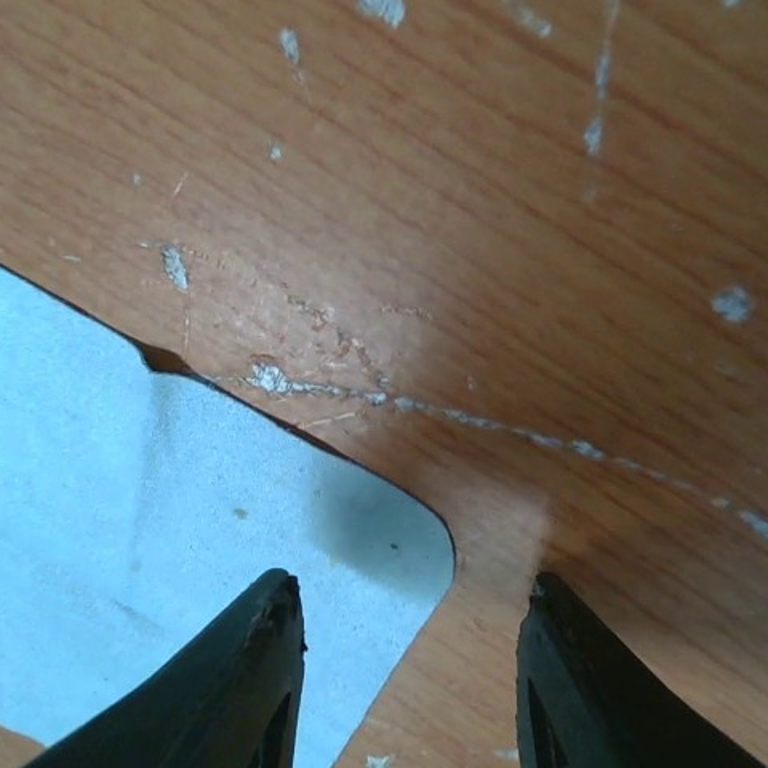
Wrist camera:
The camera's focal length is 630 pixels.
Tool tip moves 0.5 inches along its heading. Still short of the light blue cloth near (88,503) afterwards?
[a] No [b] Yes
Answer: b
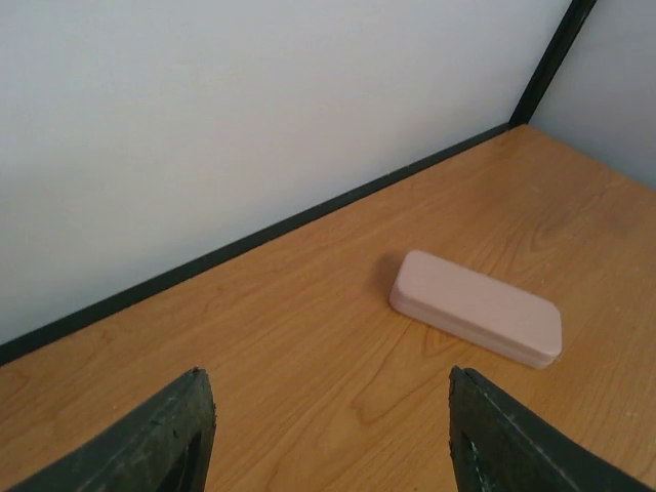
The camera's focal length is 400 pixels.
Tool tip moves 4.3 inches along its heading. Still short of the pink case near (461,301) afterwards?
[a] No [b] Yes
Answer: b
